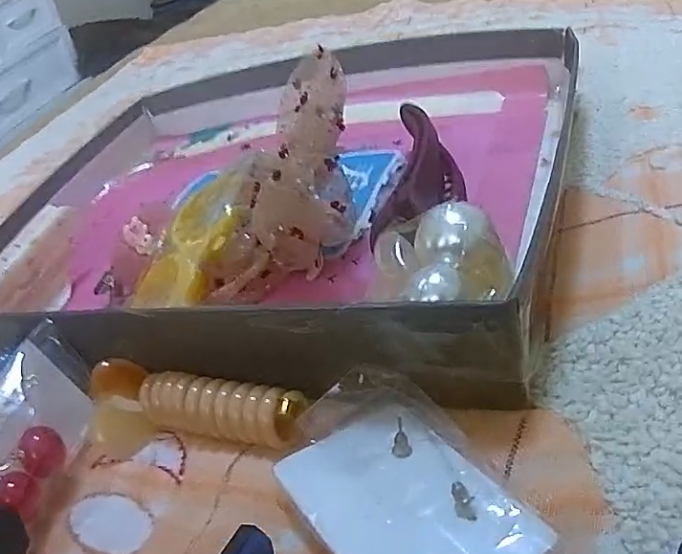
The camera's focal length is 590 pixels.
Input: Looking at this photo, what's the depth of point (134, 173)? (in cm) A rough figure will do. Leave out the unit.
Output: 40
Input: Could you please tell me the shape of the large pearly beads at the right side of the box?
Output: The pearly beads are round, like little balls.
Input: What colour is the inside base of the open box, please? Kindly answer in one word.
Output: Pink
Input: Which of these is closer to the viewer: point (69, 409) or the stud-earring card seen at (414, 520)?
Output: stud-earring card seen at (414, 520)
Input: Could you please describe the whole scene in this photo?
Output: An open box holding hair accessories, including a claw clip and a spotted fabric piece, rests on a patterned cloth. In front of it are a coiled item, a clear packet containing a card with earrings, and some round beads in a plastic packet. Part of a white set of drawers can be seen in the background.
Input: Relative to the camera, is point (293, 323) farther off than point (592, 14)?
Output: No
Input: Compute the norm of the vector from the stud-earring card seen at (414, 520) to point (681, 217). (in cm) A rough figure will do. Leave out the unit.
Output: 15
